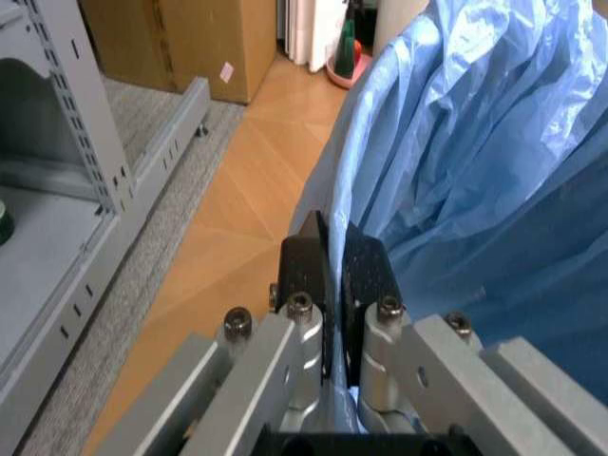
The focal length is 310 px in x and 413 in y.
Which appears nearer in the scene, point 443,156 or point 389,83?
point 389,83

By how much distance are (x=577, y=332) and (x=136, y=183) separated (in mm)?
665

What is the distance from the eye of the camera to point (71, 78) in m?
0.443

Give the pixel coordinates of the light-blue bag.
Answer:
[456, 171]

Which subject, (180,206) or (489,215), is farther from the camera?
(180,206)

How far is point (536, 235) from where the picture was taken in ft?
0.623

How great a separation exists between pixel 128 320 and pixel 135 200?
176 mm

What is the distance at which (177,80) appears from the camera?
3.177ft

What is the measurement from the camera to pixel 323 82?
3.629ft

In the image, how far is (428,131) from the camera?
16.9 cm

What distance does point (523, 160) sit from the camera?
0.570ft

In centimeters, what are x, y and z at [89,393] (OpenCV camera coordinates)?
(-33.0, 19.1, 47.6)

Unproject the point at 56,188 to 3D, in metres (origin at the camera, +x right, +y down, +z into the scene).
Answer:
(-0.448, -0.057, 0.558)

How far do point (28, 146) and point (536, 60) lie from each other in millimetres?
722

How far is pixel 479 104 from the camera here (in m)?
0.168

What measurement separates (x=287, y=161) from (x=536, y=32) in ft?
2.320

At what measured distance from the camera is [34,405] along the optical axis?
1.402 ft

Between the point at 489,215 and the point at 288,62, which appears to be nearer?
the point at 489,215
